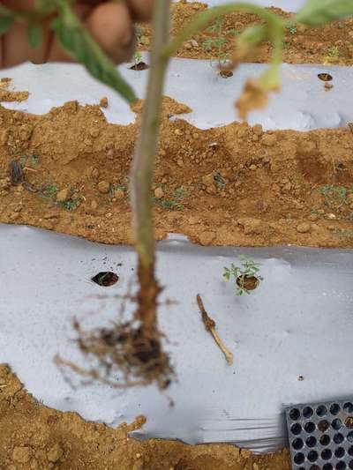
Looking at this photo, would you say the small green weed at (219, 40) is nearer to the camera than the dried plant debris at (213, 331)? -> no
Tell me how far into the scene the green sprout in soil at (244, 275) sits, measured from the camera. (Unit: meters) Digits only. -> 1.96
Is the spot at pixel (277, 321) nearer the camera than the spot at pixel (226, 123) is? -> yes
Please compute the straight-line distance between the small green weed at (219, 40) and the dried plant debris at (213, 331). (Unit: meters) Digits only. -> 1.11
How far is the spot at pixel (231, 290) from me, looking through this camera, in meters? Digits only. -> 1.96
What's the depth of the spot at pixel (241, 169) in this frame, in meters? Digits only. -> 2.28
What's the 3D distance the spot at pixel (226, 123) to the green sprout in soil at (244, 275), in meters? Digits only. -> 0.60
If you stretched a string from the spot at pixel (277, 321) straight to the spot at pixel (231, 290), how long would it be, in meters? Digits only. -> 0.15
